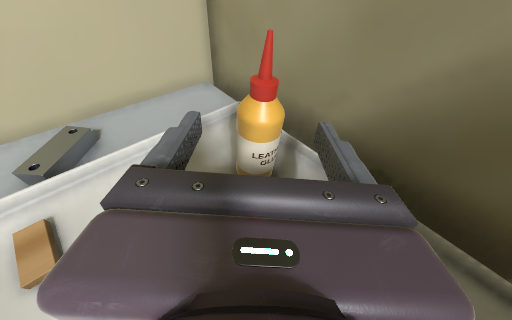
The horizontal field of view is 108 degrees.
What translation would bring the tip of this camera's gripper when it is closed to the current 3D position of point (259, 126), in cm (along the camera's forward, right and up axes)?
(-2.5, 0.0, -0.4)

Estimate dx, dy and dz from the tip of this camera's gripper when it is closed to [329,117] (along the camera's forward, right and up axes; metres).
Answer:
(0.063, 0.085, 0.022)

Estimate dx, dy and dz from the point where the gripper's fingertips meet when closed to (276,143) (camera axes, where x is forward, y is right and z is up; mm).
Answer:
(-4, 14, -14)

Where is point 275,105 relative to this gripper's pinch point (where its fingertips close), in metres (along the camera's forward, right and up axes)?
(-0.025, 0.011, 0.011)

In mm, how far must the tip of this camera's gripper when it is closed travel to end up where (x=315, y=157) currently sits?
84

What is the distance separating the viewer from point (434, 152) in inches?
6.55

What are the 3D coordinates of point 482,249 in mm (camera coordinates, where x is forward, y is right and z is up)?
(175, 209, -83)

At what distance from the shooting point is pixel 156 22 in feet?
0.835

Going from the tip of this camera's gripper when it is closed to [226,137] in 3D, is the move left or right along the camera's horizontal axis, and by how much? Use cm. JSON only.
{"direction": "left", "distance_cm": 3.9}

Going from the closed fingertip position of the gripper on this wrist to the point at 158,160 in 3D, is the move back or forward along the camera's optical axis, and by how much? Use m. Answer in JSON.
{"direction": "back", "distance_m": 0.061}

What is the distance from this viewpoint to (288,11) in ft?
0.657

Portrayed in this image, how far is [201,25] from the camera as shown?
29.6 centimetres

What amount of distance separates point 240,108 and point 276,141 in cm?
3.9

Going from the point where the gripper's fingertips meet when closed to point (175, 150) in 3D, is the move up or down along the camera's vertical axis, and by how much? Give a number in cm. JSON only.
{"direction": "down", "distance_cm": 2.2}

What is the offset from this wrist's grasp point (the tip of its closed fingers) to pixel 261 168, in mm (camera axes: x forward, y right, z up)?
(10, 2, -36)

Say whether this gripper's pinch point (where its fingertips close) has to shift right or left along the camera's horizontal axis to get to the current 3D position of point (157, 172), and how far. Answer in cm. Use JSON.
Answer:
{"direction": "left", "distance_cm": 4.2}

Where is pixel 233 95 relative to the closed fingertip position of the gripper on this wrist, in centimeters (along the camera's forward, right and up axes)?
(18.4, -4.4, 9.0)

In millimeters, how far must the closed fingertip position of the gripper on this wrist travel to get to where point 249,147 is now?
21

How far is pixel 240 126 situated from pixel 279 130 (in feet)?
0.100

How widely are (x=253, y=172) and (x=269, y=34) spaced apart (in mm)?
107
